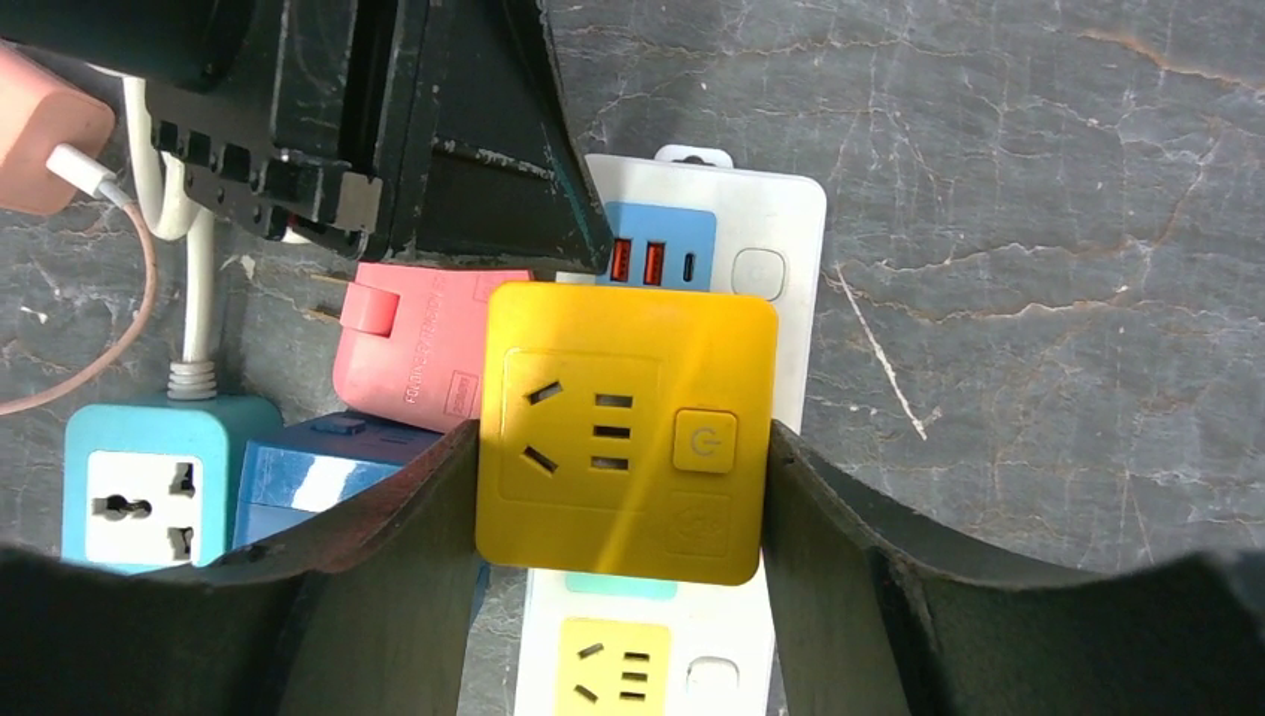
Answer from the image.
To grab the pink adapter at x=415, y=309 from the side while staying clear of the white power strip at x=766, y=208, approach from its left or right side, camera's view? Answer: Left
If the photo were rotated 90 degrees clockwise, which would be further right: the white power strip at x=766, y=208 or the yellow cube plug at x=625, y=372? Answer: The white power strip
Tearing strips off a print of this image starting at its bottom, which of the yellow cube plug at x=625, y=372 or the white power strip at x=766, y=208 is torn away first? Answer: The yellow cube plug
To close the gap between the pink adapter at x=415, y=309 and the white power strip at x=766, y=208 by moving only the white power strip at x=766, y=208, which way should the arm slide it in the image, left or right? Answer: Left
